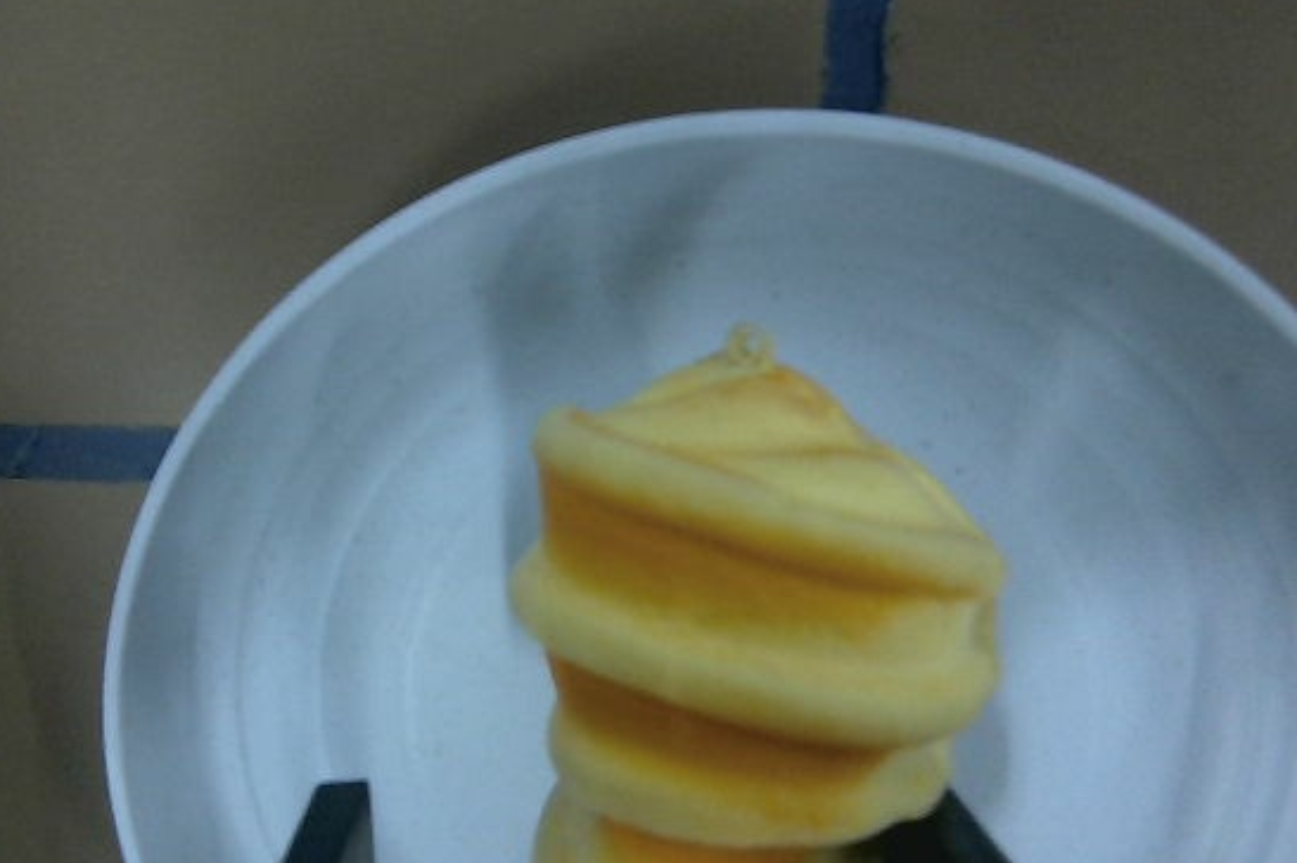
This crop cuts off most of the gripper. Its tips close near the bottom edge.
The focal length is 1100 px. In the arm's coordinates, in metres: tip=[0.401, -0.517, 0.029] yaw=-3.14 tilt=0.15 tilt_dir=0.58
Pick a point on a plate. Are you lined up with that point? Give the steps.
Plate: at (1084, 366)
Where the gripper would land: (626, 831)
Offset right in the picture ≈ 0.066 m
Offset up in the picture ≈ 0.066 m
Picture right, in the arm's axes = (cos(yaw), sin(yaw)) = (cos(-3.14), sin(-3.14)) = (-1.000, -0.002)
Picture up, in the arm's axes = (-sin(yaw), cos(yaw)) = (0.002, -1.000)
Move = offset right · picture right + offset up · picture up = 0.066 · (-1.000, -0.002) + 0.066 · (0.002, -1.000) = (-0.066, -0.066) m
New position = tip + move = (0.401, -0.517) + (-0.066, -0.066) = (0.335, -0.583) m
Distance to move = √((-0.066)² + (-0.066)²) = 0.093 m
Lined up (within 0.02 m)? 0.093 ≥ 0.02, so no
